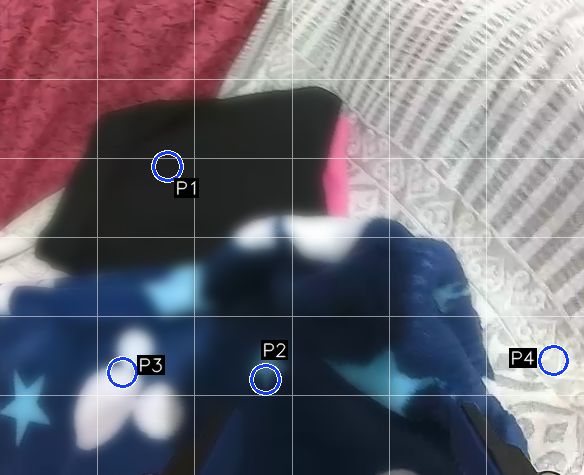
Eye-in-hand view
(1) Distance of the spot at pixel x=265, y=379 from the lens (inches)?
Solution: 7.2
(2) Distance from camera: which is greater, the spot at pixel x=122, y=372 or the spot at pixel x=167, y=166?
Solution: spot at pixel x=167, y=166
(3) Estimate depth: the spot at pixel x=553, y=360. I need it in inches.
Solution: 7.3
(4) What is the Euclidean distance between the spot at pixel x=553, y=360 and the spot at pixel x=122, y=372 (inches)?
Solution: 11.1
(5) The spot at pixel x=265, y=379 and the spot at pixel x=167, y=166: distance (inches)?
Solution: 8.4
